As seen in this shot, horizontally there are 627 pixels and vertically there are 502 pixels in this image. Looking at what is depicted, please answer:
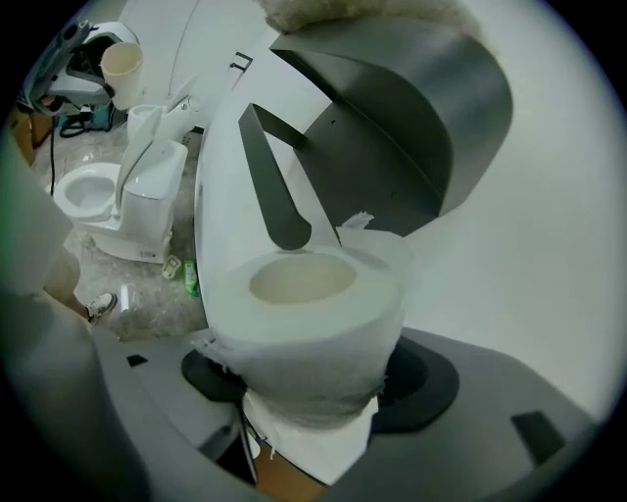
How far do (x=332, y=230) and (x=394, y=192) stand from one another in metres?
0.06

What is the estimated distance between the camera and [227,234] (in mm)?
347

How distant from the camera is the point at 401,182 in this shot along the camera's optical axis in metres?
0.10

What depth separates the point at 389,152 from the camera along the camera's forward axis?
0.320 feet

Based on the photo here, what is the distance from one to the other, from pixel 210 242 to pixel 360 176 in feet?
1.92

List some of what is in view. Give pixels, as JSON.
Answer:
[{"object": "holder", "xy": [412, 118]}]

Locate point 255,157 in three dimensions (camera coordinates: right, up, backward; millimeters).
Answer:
(-39, 61, -86)

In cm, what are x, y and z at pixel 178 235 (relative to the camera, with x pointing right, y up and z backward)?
(-91.8, 9.1, -79.5)

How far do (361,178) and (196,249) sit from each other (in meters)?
1.03

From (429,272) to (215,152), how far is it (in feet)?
2.78

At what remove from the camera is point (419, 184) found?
0.09 m

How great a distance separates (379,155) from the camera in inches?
4.08

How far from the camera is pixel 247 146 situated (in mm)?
91

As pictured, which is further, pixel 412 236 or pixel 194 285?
pixel 194 285

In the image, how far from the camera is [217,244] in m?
0.43

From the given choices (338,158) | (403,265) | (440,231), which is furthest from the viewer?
(338,158)

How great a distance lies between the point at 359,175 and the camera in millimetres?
117

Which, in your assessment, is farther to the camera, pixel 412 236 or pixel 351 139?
pixel 351 139
